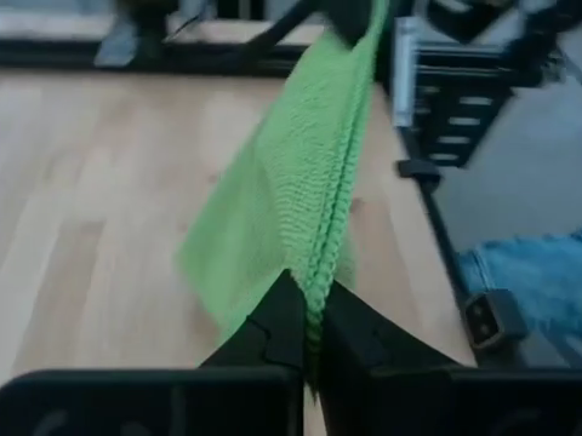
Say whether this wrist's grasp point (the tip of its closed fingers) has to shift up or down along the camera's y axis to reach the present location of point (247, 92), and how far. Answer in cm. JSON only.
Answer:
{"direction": "up", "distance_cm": 20.1}

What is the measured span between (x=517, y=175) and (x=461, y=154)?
3.496ft

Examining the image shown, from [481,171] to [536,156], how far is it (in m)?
0.285

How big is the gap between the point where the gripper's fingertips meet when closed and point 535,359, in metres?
0.314

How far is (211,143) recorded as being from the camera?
49.7 centimetres

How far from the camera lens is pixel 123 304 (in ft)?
1.175

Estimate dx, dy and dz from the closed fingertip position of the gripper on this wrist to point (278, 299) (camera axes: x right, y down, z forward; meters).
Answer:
(-0.007, -0.002, -0.025)

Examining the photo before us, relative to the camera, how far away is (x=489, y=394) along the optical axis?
0.036 meters

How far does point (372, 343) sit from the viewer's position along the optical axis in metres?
0.066

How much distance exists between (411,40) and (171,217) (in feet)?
1.275

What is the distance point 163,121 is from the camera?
1.684 feet

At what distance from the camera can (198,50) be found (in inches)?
23.26

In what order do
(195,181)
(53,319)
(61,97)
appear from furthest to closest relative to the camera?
(61,97) > (195,181) > (53,319)

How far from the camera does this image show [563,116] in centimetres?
183.8

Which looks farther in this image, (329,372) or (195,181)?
(195,181)

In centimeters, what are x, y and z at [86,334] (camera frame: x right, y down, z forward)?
(-18.3, 10.5, 33.8)

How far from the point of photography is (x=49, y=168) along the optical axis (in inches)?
17.52

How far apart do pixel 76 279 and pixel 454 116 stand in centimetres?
58.2

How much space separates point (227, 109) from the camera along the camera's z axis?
539 millimetres

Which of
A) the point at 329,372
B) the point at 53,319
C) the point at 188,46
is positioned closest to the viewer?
the point at 329,372

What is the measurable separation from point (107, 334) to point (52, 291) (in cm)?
7.4

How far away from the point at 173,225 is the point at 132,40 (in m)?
0.341

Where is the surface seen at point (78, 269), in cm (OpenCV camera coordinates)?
(-21.1, 5.1, 37.4)

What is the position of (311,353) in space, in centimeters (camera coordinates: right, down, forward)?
(0.4, 3.1, 9.0)

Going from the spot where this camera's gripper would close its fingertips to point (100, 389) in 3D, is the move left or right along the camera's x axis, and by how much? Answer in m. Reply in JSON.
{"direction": "left", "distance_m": 0.021}

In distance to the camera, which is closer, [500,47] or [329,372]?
[329,372]

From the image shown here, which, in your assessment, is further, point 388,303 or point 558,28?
point 558,28
